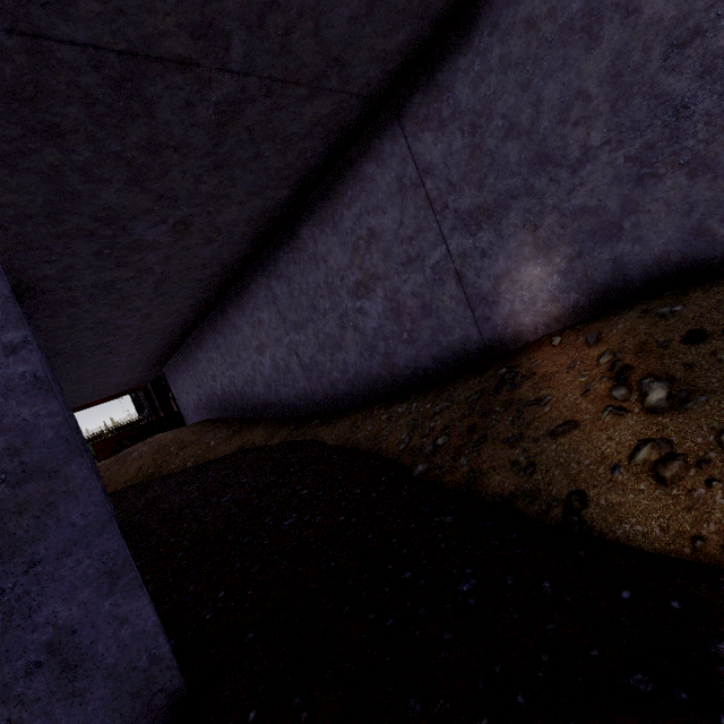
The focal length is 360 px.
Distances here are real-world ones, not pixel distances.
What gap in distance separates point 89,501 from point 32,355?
67 cm

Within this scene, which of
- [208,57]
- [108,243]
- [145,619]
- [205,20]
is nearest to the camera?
[145,619]

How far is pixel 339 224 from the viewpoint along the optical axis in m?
5.07

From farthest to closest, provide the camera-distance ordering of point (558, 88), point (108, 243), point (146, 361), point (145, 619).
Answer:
point (146, 361) > point (108, 243) > point (558, 88) > point (145, 619)

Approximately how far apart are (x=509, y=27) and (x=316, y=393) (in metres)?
5.70

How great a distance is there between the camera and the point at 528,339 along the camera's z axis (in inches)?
143

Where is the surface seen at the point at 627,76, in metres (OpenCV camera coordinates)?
(1.85, -1.99, 2.52)

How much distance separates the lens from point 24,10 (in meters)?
1.91

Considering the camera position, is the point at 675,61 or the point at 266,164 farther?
the point at 266,164

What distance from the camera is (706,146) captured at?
2.36m

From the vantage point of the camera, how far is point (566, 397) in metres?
2.42

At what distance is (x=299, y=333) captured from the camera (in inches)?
268

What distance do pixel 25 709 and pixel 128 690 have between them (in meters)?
0.33

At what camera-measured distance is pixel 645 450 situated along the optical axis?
171cm

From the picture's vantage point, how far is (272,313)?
7328mm

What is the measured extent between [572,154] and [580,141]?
0.09m

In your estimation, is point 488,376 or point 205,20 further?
point 488,376

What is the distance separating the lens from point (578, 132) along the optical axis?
2814 millimetres

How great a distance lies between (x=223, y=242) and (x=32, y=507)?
503 cm

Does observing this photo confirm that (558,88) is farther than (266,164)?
No

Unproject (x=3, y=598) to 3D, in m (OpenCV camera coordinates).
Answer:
(-1.34, 0.89, 1.36)

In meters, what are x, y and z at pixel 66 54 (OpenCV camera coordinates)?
(-1.80, -1.87, 2.20)

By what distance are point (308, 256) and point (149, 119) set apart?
10.0 ft
